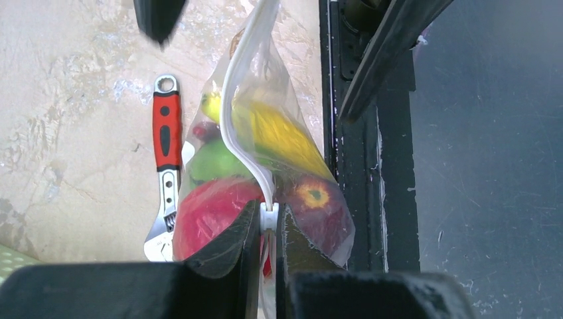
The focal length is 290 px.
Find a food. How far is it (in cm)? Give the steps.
Position in the image: (315, 199)
Opposite edges: (299, 179), (344, 241)
Size in the image = √((344 - 299)² + (241 - 179)²) = 77 px
Actual size ≈ 5.5 cm
Distance from the camera = focal length · actual size / size in the image = 290 · 5.5 / 77 = 20.7 cm
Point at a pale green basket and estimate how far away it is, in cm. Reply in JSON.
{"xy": [14, 259], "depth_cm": 32.4}
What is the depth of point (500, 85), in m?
0.437
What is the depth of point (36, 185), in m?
0.362
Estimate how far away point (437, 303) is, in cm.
3.1
